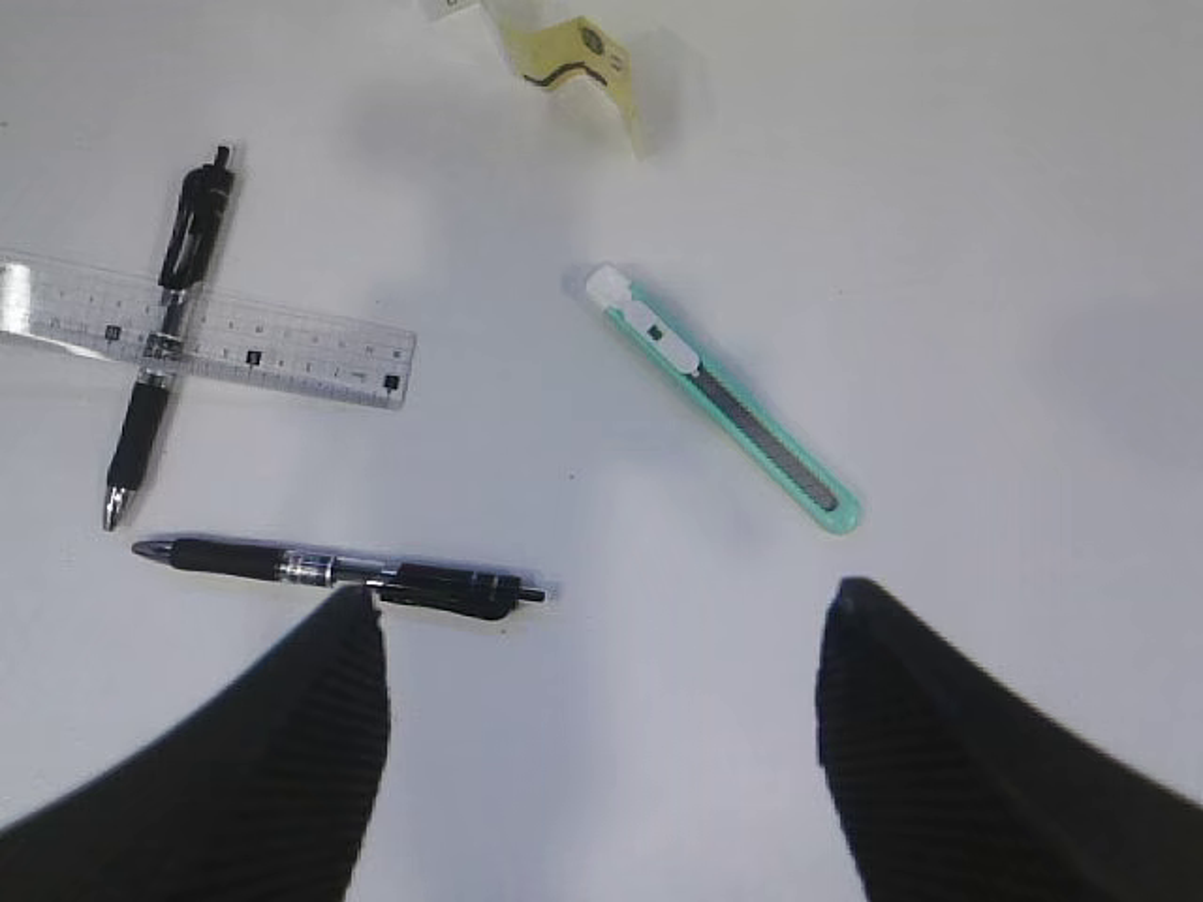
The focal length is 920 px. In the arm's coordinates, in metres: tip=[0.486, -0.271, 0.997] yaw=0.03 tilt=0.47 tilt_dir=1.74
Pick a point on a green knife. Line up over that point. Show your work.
Green knife: at (722, 395)
Spot straight below the gripper: (626, 509)
Gap right in the picture ≈ 0.035 m
Gap up in the picture ≈ 0.041 m
Picture right, in the arm's axes = (cos(yaw), sin(yaw)) = (cos(0.03), sin(0.03)) = (1.000, 0.030)
Picture up, in the arm's axes = (-sin(yaw), cos(yaw)) = (-0.030, 1.000)
Move = gap right * picture right + gap up * picture up = 0.035 * (1.000, 0.030) + 0.041 * (-0.030, 1.000) = (0.034, 0.042) m
New position = tip + move = (0.486, -0.271) + (0.034, 0.042) = (0.520, -0.229) m
Length of the move = sqrt(0.034^2 + 0.042^2) = 0.054 m
Lined up to begin with (within 0.02 m)? 0.054 >= 0.02, so no
